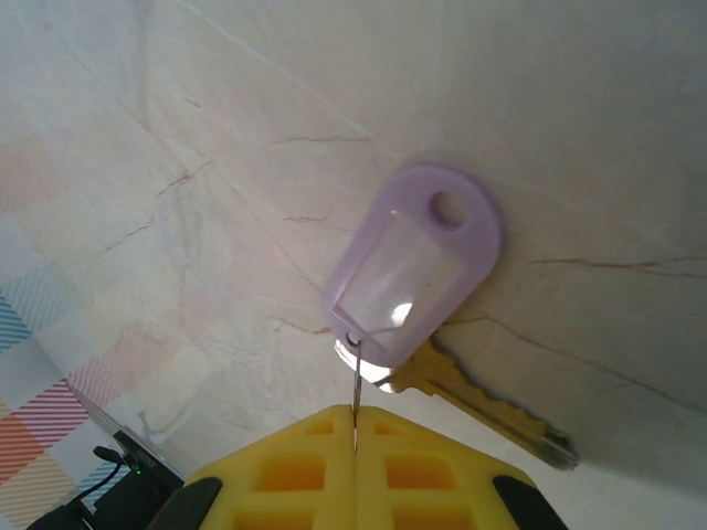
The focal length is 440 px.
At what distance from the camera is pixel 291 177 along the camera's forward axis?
88mm

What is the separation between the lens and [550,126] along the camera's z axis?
0.174 feet

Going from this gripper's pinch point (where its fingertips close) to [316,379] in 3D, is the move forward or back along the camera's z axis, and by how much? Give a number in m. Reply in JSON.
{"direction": "forward", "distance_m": 0.035}

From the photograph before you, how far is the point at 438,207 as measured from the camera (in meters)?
0.069

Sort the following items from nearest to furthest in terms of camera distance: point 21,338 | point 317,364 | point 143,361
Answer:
point 317,364, point 143,361, point 21,338

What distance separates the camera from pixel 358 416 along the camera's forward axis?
0.277 feet

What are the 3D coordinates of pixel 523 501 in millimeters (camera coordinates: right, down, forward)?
(23, 31, 57)

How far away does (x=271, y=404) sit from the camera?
0.162m

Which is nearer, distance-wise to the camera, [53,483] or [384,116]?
[384,116]

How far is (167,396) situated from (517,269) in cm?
25.7

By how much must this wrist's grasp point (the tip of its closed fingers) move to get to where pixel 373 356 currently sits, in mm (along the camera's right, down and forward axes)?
(4, -16, 2)

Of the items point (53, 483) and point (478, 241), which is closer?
point (478, 241)

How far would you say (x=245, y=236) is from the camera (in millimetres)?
111

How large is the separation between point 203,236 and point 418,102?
82mm

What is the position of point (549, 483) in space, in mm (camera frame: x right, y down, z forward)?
(41, 44, 87)

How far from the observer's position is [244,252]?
4.53 inches

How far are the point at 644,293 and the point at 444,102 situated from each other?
37 mm

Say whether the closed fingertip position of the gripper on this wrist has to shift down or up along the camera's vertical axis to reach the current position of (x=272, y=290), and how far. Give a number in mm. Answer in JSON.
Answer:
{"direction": "up", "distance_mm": 29}

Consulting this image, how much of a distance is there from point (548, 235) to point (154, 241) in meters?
0.131

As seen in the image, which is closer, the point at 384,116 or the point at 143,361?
the point at 384,116

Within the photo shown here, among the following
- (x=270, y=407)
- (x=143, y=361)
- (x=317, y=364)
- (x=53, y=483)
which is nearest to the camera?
(x=317, y=364)

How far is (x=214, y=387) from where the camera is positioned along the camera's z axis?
195 millimetres

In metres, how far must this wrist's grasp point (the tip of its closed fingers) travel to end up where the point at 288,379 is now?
0.052

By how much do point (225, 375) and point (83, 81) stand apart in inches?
4.50

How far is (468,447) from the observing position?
0.071 meters

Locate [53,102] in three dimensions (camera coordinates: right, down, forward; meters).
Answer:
(-0.097, -0.054, 0.141)
